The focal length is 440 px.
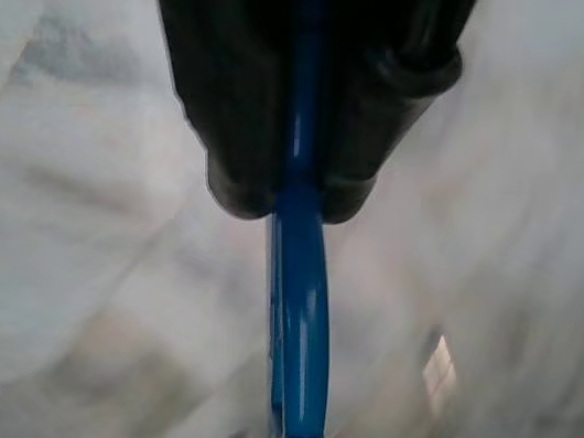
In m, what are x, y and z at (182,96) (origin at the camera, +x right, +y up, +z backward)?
(-0.017, 0.019, -0.069)

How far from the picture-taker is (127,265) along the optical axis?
2.547 ft

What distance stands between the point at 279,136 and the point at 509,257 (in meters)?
0.89

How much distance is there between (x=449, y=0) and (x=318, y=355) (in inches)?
2.44

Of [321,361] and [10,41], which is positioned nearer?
[321,361]

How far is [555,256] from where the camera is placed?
2.838 ft

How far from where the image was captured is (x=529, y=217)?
0.83 meters

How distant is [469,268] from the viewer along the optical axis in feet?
2.79

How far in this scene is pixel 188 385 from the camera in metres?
0.89

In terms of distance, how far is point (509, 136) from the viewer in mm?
796

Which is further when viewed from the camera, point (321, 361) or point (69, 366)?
point (69, 366)

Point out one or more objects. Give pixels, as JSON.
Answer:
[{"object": "blue plastic hanger", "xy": [299, 337]}]

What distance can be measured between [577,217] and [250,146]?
3.117 ft

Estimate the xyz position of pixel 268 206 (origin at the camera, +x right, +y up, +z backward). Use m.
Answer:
(-0.005, 0.002, -0.085)

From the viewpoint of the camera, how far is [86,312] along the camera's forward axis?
0.81m

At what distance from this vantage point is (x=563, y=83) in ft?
2.62

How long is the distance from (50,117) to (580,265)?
994 mm

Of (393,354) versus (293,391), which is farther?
(393,354)
